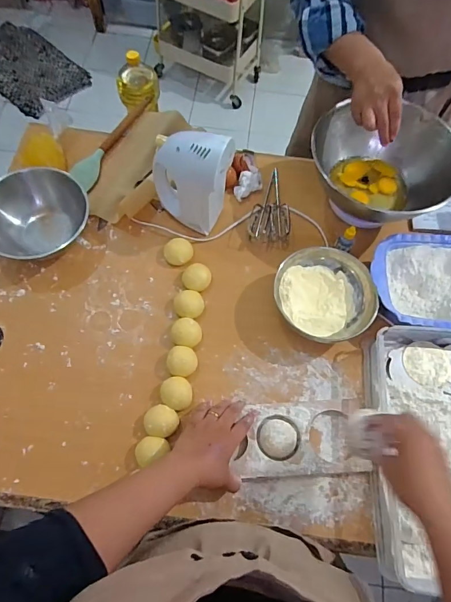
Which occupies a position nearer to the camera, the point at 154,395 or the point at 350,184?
the point at 154,395

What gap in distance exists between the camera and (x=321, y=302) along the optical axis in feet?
2.183

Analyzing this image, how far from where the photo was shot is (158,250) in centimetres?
71.7

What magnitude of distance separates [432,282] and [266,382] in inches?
13.75

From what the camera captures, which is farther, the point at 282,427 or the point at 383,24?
the point at 383,24

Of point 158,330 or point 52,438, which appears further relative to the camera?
point 158,330

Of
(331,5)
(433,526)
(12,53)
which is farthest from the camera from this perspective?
(12,53)

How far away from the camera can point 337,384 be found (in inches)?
24.36

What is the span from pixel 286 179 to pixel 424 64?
0.305 meters

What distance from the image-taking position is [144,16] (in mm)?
2103

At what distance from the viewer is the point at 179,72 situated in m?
1.931

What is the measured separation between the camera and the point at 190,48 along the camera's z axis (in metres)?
1.836

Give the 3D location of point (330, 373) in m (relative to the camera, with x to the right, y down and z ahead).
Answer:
(0.178, 0.123, 0.627)

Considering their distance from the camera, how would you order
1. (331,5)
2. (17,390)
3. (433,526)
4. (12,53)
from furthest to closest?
1. (12,53)
2. (331,5)
3. (17,390)
4. (433,526)

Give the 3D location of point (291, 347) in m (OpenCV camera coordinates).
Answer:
(0.114, 0.082, 0.646)

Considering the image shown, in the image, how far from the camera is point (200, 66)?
6.268ft

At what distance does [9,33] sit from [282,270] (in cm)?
227.8

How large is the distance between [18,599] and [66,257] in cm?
55.5

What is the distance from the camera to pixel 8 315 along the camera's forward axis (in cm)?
64.9

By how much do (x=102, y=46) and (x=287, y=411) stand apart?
7.234ft

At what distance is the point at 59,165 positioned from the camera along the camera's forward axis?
2.512 ft

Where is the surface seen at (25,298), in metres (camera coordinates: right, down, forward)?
(-0.356, -0.003, 0.662)

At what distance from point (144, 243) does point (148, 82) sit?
0.482 meters
